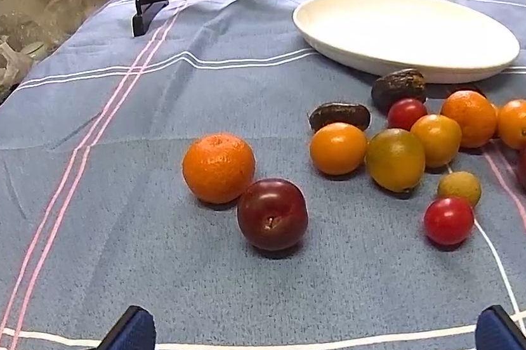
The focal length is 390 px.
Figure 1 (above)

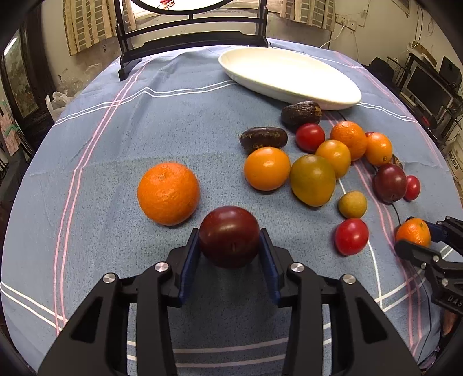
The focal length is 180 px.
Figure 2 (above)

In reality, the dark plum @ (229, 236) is 0.034 m wide.
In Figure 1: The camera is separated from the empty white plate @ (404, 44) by 0.408 m.
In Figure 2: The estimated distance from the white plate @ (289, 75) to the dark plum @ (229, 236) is 0.315 m.
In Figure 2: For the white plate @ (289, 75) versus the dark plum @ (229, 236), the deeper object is the white plate.
